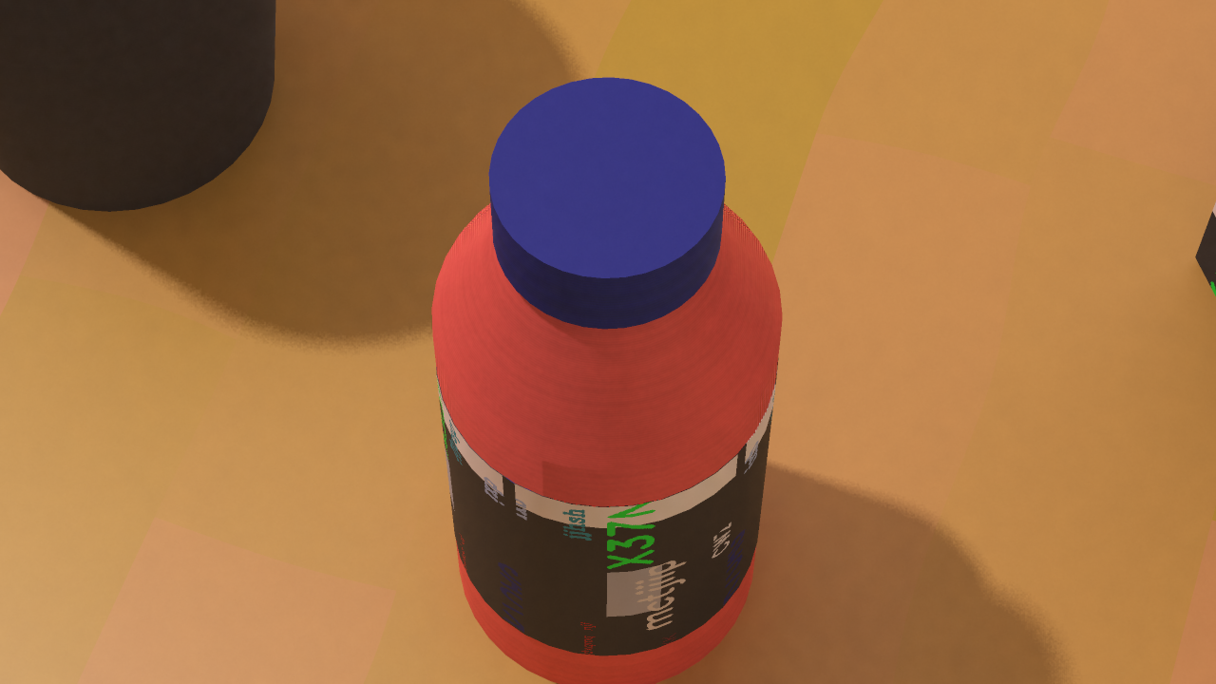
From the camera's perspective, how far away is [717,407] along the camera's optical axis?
0.37 m

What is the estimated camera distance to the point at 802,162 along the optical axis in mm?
486

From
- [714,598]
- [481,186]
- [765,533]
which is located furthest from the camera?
[481,186]

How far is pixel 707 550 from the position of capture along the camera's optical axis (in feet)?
1.32

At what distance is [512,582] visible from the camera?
41.2 centimetres

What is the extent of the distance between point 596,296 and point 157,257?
152mm

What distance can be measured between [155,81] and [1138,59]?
0.581 ft

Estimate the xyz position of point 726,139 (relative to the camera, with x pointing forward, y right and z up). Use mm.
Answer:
(489, 21, 36)

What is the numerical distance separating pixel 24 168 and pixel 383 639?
0.344ft

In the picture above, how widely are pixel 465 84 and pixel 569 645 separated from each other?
0.388 feet

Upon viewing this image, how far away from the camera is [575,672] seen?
433 millimetres

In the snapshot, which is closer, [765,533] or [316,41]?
[765,533]

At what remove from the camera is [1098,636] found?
44.3 centimetres

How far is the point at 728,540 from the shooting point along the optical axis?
407mm

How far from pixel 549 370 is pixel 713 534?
0.05m

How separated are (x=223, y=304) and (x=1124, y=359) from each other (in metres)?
0.15

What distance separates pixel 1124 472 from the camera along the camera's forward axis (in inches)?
18.00

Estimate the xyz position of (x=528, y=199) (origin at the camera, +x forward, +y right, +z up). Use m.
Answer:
(0.347, -0.010, 0.018)

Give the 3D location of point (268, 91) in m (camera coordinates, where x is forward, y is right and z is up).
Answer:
(0.486, -0.060, 0.044)

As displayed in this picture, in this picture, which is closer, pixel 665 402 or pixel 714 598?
pixel 665 402

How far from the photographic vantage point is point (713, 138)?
0.35m

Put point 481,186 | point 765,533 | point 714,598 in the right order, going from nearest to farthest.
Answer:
1. point 714,598
2. point 765,533
3. point 481,186

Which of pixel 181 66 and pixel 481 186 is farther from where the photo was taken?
pixel 481 186
